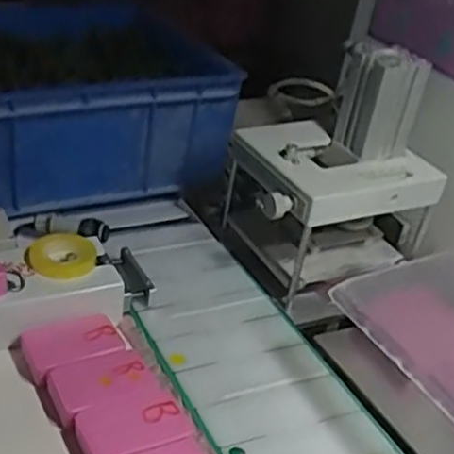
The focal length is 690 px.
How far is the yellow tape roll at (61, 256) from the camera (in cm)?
54.8
